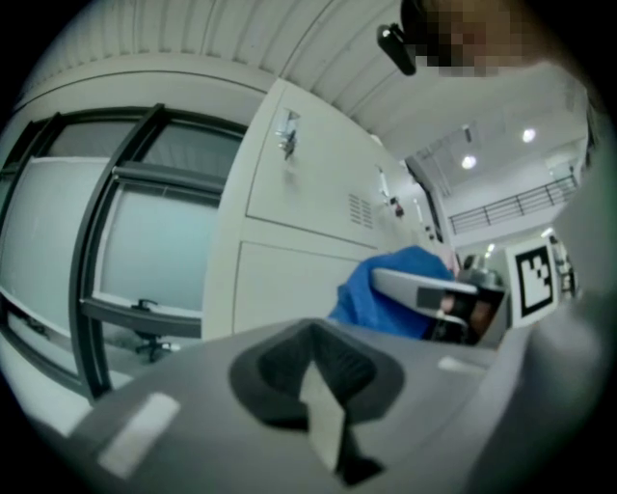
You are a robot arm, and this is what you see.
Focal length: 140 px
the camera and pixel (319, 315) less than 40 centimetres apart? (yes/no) yes
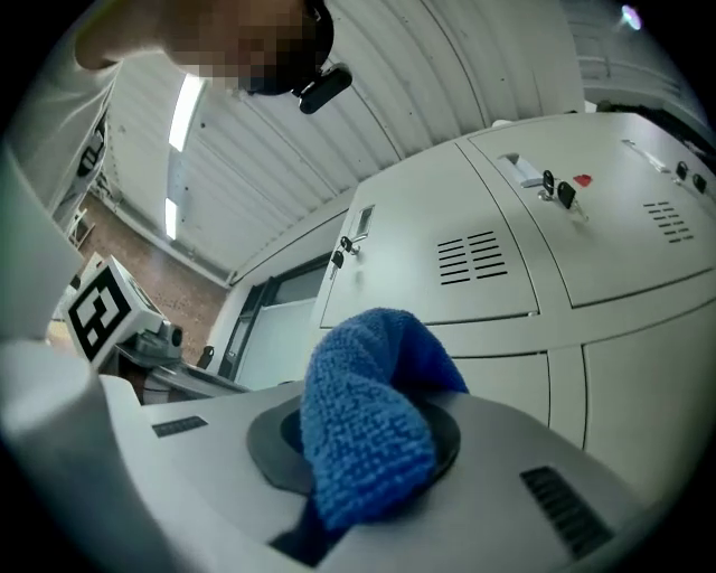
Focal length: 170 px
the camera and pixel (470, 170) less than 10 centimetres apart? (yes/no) no
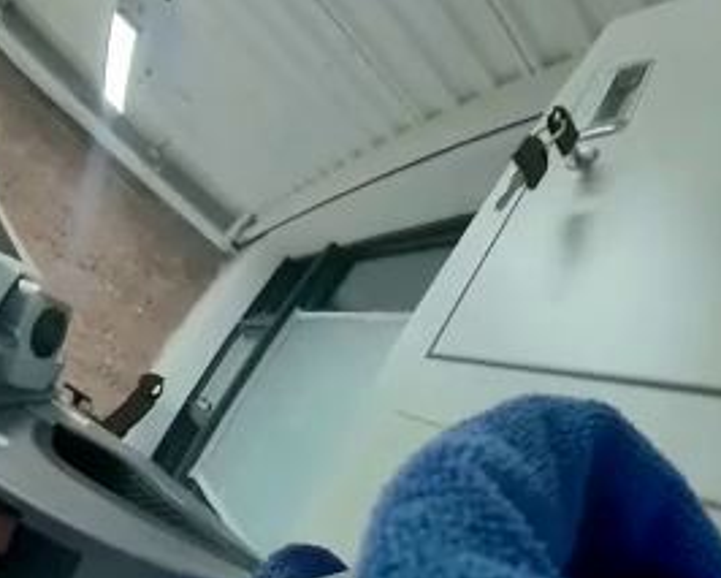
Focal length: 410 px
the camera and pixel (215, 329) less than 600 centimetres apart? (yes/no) yes
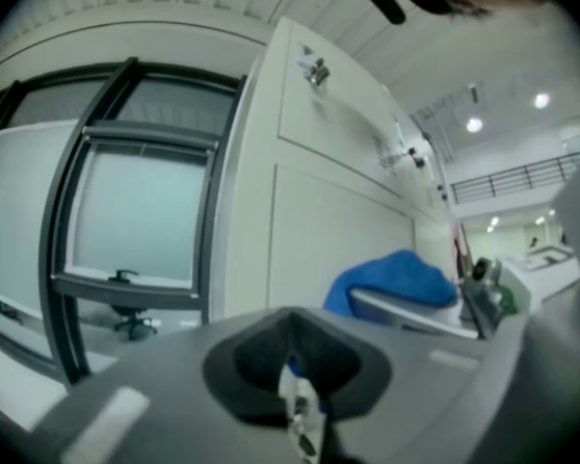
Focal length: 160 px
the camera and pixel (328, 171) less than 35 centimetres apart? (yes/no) yes
